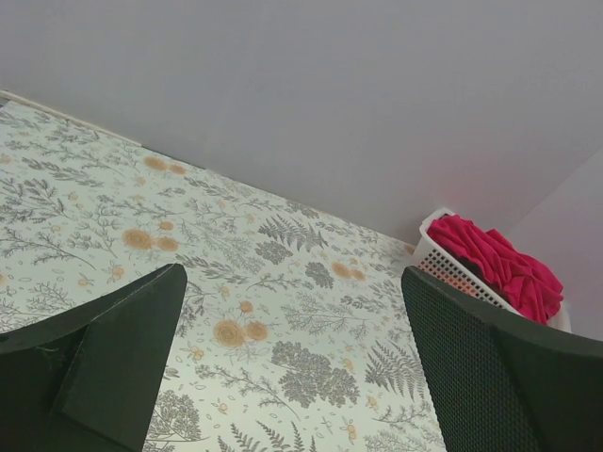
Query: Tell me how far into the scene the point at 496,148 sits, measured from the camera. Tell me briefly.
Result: I'd say 82.8 cm.
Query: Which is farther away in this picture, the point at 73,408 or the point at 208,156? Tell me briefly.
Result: The point at 208,156 is more distant.
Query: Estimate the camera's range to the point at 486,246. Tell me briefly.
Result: That's 73.8 cm.
